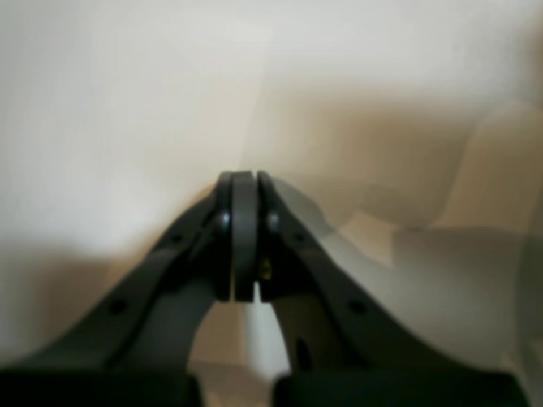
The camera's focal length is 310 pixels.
Compute the depth of point column 47, row 177 in camera coordinates.
(a) 88 mm (b) 136 mm (c) 57 mm
b
Guess how far point column 539, row 275 is from the lens.
(a) 63 mm (b) 30 mm (c) 131 mm (d) 273 mm
c
Tell me the distance from the viewpoint to point column 406, row 138.
(a) 128 mm (b) 60 mm (c) 28 mm
a
How far from the camera would you say point column 404, row 43 is?
(a) 193 mm (b) 45 mm (c) 119 mm (d) 73 mm
c
I'm trying to tell which is farther from the camera, point column 26, row 188 or point column 520, row 56.
(a) point column 26, row 188 (b) point column 520, row 56
a
How far is point column 517, row 271 from me, looking through this camera?
(a) 132 mm (b) 69 mm
a
Please give distance of point column 47, row 177 from point column 406, row 138.
(a) 160 mm (b) 296 mm (c) 548 mm (d) 86 mm
a
